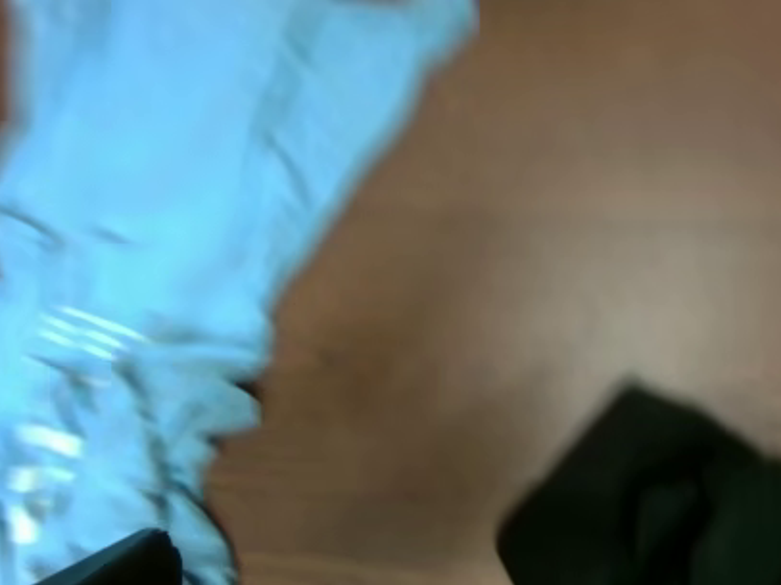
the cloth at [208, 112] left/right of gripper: left
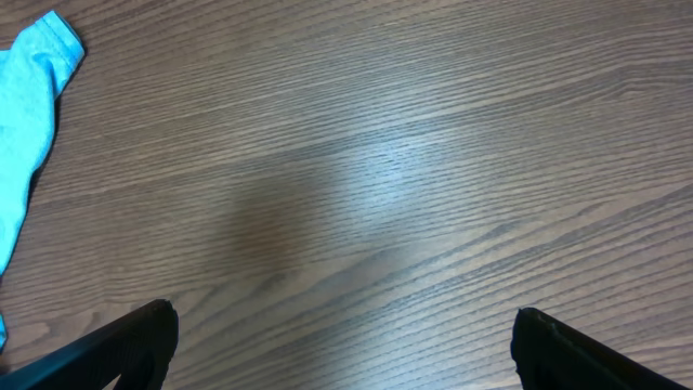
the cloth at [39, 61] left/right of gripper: left
